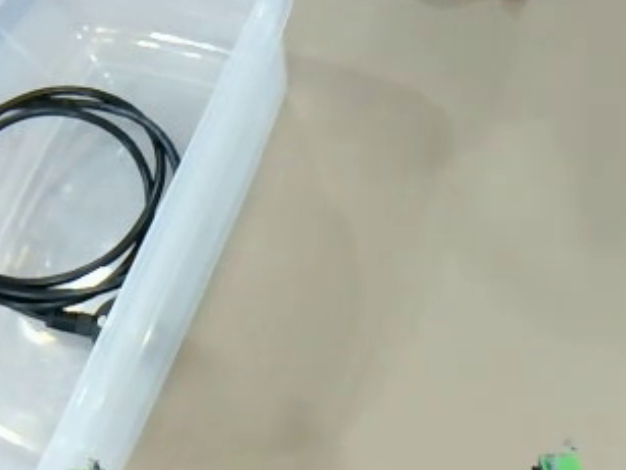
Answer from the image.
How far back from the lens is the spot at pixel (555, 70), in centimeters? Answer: Around 45.4 cm.
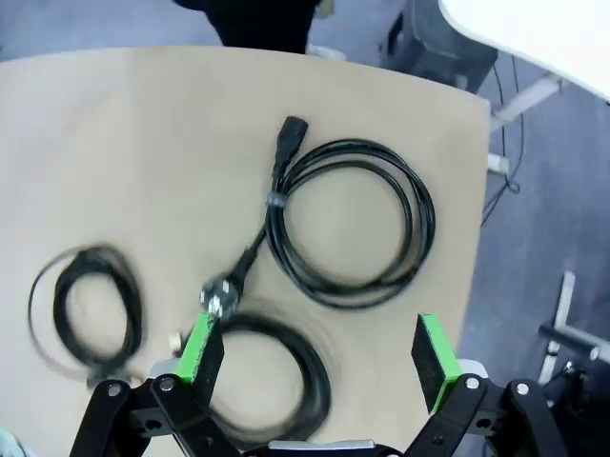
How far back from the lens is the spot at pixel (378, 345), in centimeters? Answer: Around 32.1 cm.
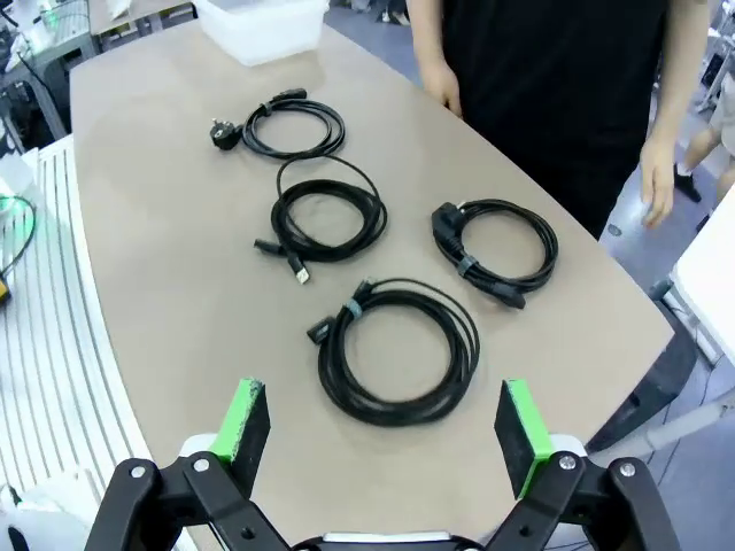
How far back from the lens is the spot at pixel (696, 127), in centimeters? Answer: Around 268.3 cm.
